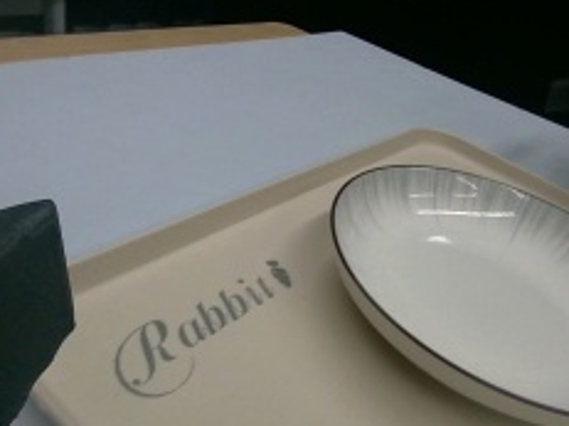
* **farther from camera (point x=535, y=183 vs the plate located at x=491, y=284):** Point x=535, y=183.
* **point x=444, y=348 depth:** 24.3 cm.
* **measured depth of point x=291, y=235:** 29.1 cm.
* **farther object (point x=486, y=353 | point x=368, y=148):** Point x=368, y=148.
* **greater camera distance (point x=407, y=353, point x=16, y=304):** Point x=407, y=353.
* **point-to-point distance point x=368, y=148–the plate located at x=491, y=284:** 13.2 cm.
